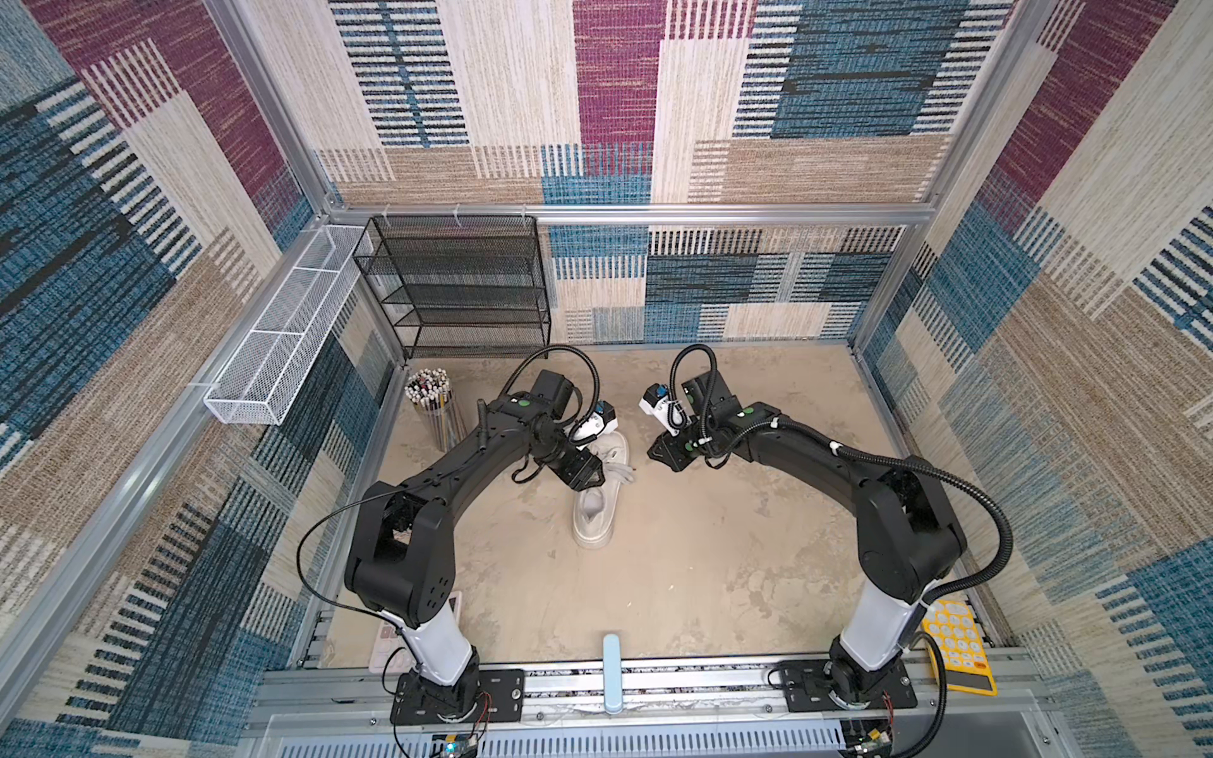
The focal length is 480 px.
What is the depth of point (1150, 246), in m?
0.582
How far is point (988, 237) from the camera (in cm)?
83.1
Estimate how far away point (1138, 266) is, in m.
0.597
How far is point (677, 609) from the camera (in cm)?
83.5
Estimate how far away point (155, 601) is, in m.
0.596
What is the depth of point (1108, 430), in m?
0.640
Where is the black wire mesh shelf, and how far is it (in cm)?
(445, 282), 110.5 cm
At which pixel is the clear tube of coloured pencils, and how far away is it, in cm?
(430, 391), 90.5 cm
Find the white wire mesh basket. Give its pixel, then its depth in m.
(266, 371), 0.729 m
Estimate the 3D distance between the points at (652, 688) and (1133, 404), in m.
0.771
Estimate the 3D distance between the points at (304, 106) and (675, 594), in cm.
105.4
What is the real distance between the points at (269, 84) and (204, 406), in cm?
52.7
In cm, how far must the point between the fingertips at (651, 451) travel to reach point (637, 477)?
10.1
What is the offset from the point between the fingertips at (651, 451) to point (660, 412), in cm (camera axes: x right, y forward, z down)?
0.9, -7.4, -7.8
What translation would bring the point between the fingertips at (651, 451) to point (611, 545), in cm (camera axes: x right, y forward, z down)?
-7.5, -0.4, 17.6
